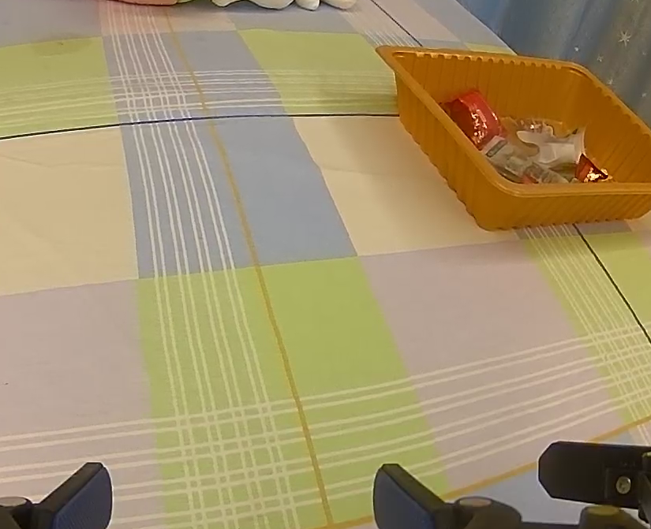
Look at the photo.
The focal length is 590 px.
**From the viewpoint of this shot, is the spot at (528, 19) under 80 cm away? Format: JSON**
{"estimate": false}

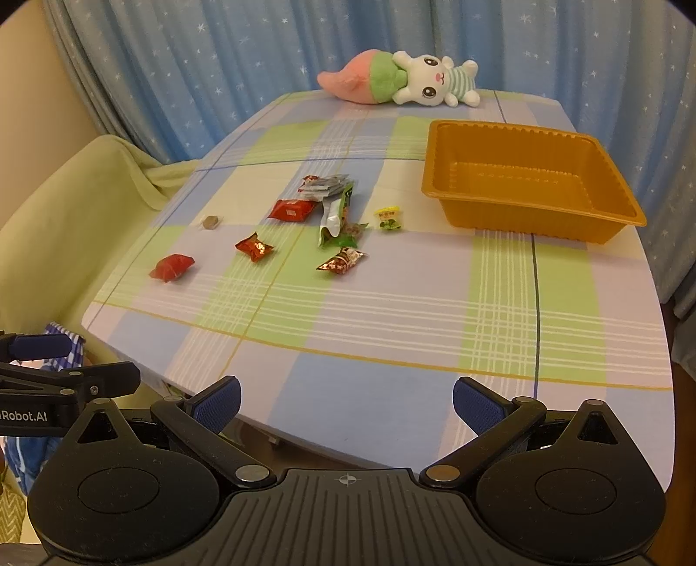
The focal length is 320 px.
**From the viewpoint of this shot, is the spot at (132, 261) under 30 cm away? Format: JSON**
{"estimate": false}

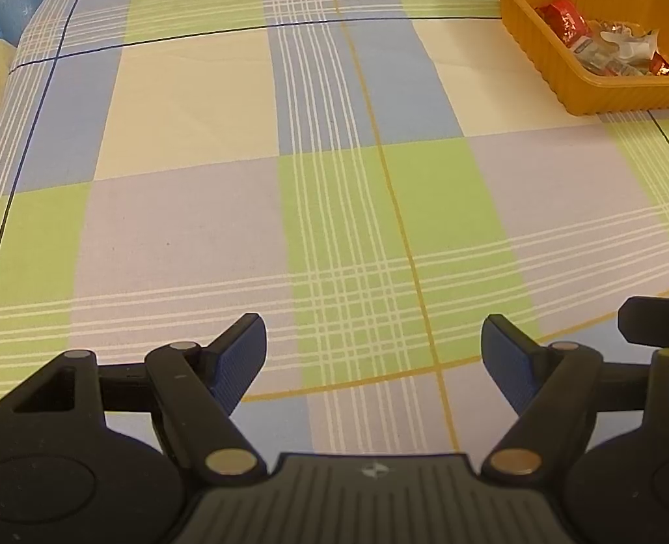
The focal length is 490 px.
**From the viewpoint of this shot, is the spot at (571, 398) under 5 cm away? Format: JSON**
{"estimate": false}

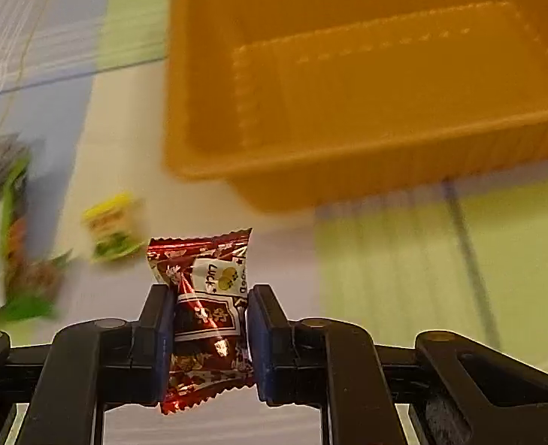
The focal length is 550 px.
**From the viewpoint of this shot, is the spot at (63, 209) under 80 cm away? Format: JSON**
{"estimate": true}

